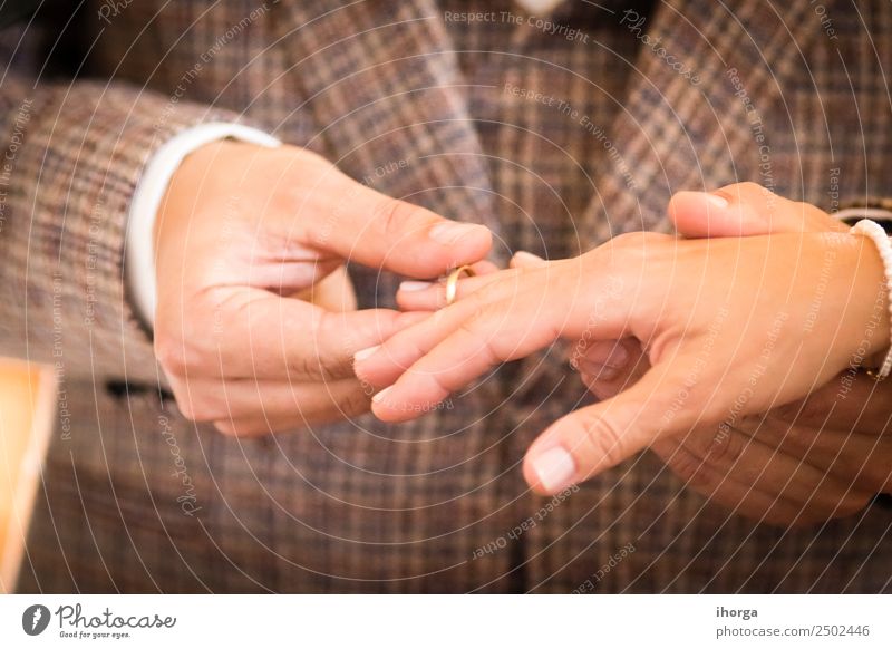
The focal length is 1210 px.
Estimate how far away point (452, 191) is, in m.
0.487
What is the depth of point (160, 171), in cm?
47.7
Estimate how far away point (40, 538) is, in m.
0.495
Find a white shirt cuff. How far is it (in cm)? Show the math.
Location: (153, 200)
Endpoints: (126, 282), (213, 122)
Span in pixels = √((213 − 126)² + (282 − 122)²) = 182 px
Physical span ≈ 7.2 cm
Depth = focal length × physical span ÷ span in pixels = 1210 × 7.2 ÷ 182 = 47.9 cm
